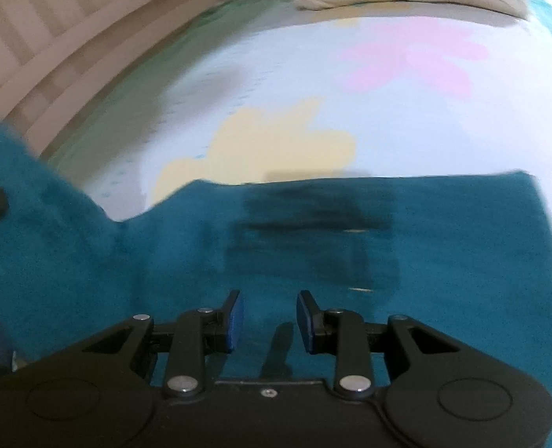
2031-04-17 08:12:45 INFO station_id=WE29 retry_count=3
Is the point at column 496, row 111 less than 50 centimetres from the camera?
yes
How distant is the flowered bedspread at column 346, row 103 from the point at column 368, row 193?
13.6 centimetres
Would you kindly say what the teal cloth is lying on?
The teal cloth is lying on a white fabric with a flower pattern.
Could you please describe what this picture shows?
A black two-fingered gripper is in front of a teal cloth spread over a pale surface with large yellow and pink flower shapes, with a beige slatted structure at the upper left.
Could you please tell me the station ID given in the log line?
The station ID is WE29.
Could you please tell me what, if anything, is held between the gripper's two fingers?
Nothing; the fingers are open.
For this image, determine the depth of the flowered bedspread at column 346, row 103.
29.6 centimetres
